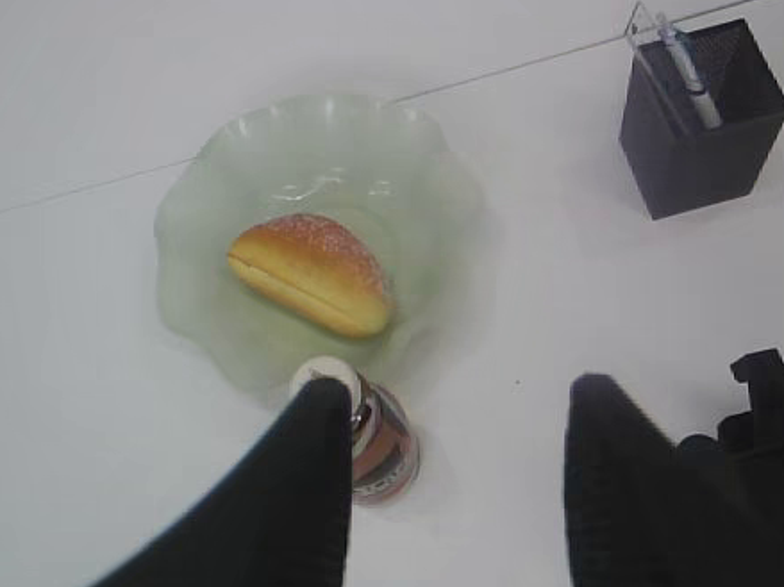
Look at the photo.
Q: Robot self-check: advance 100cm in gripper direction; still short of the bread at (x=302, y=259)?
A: No
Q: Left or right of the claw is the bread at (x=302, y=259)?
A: To bring the tool in line with the bread at (x=302, y=259), nudge it left.
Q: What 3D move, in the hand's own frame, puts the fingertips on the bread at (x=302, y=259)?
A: Using the gripper's own axes, the move from the fingertips to the bread at (x=302, y=259) is 9.1cm left, 15.5cm down and 40.0cm forward.
